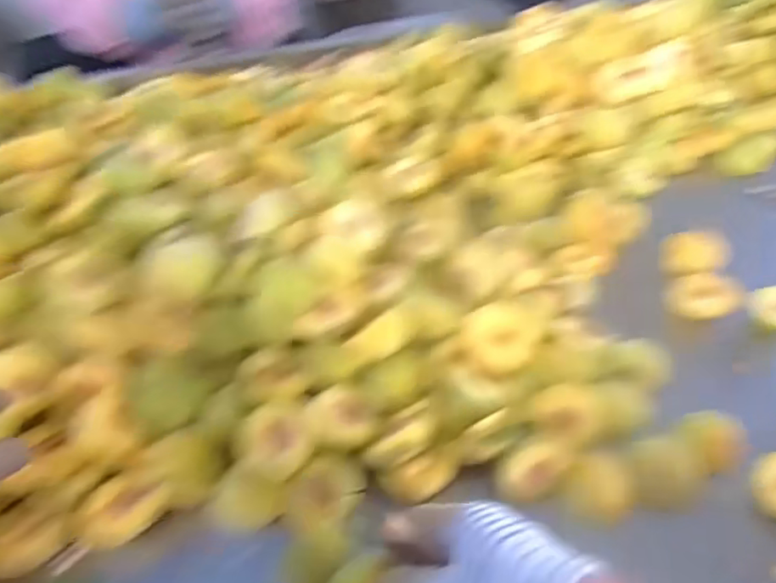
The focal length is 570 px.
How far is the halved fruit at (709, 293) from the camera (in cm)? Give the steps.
Edge pixels: (663, 295), (744, 295)
Physical span ≈ 8.8 cm
Apparent span = 744 − 663 = 81 px
Depth = focal length × physical span ÷ apparent span = 570 × 8.8 ÷ 81 = 61.9 cm
